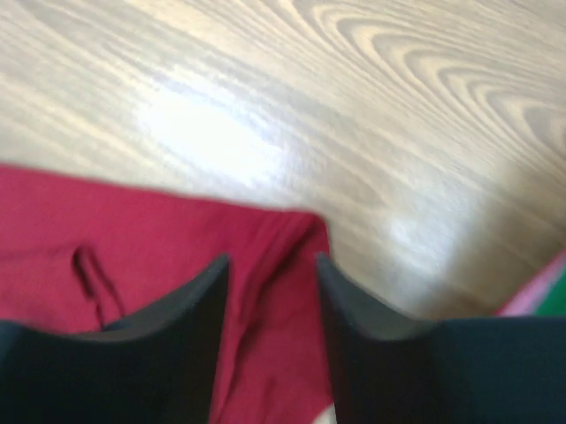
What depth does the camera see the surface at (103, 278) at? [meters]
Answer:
0.223 m
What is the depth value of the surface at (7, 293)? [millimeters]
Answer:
239 mm
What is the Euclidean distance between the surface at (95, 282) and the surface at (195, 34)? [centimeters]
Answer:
16.8 cm
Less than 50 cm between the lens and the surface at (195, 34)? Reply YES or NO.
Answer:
YES
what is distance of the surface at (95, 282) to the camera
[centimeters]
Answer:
22.2 cm
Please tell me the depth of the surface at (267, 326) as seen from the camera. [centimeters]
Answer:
20.1 cm
